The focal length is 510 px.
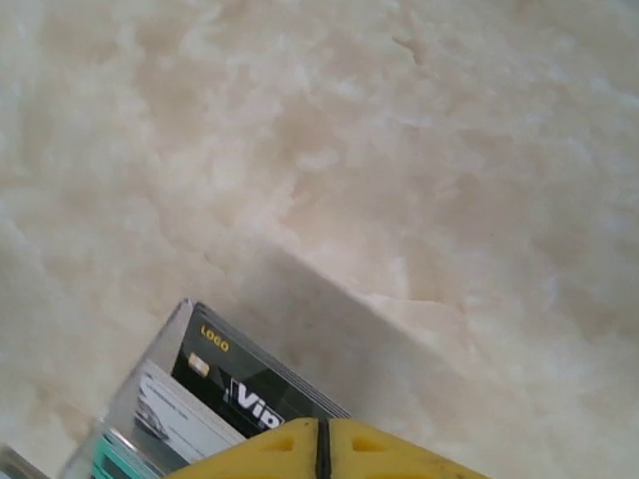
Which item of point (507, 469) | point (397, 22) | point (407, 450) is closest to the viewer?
point (407, 450)

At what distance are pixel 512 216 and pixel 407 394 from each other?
4.83 inches

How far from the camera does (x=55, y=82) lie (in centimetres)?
35.6

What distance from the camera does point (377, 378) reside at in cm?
27.4

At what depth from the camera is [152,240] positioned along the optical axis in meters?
0.310

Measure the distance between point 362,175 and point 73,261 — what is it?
0.608 feet

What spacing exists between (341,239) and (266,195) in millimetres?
55

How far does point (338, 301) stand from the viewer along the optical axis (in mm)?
290

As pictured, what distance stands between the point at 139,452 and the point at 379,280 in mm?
153

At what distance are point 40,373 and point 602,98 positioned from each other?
1.257 feet

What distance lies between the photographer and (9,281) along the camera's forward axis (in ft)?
1.006

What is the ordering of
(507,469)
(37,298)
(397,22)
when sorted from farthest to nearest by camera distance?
(397,22) → (37,298) → (507,469)

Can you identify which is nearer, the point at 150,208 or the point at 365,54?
the point at 150,208

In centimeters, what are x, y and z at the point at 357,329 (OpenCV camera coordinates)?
(2.1, 5.1, 28.3)

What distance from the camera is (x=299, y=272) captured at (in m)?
0.297

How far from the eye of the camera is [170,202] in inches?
12.54

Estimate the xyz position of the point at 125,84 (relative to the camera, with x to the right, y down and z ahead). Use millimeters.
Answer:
(-135, -107, 352)

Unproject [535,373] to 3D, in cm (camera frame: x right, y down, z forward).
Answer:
(11.7, 7.2, 26.9)

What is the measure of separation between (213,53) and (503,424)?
0.300 meters

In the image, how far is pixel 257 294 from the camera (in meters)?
0.294

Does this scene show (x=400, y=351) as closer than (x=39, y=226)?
Yes

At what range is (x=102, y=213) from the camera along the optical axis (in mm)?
319

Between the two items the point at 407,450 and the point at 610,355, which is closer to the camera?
the point at 407,450
